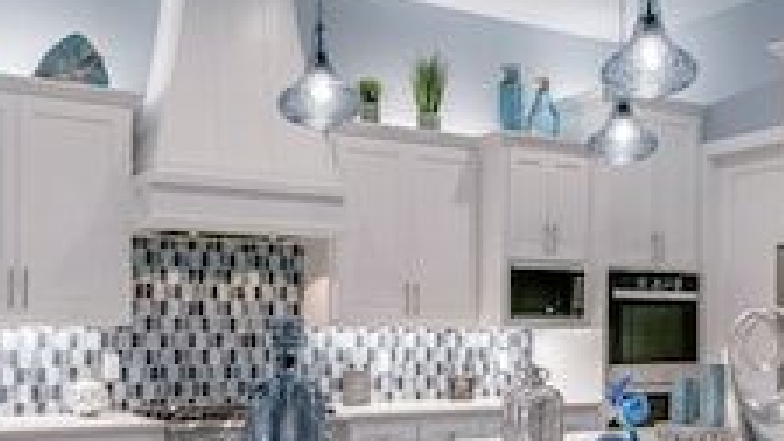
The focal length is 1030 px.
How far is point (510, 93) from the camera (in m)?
5.820
